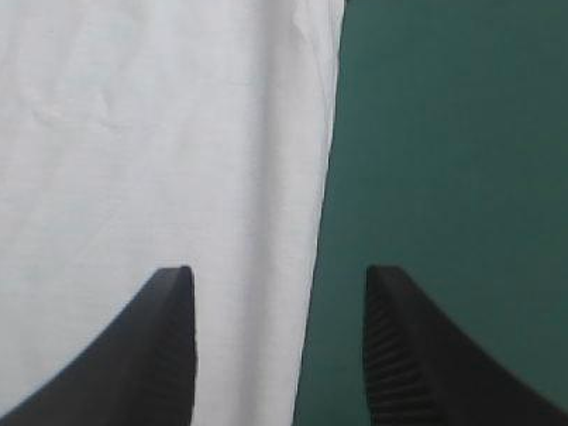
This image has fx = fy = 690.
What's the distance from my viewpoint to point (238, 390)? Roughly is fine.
250 mm

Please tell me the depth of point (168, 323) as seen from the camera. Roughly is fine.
99 mm

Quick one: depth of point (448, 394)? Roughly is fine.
82 mm

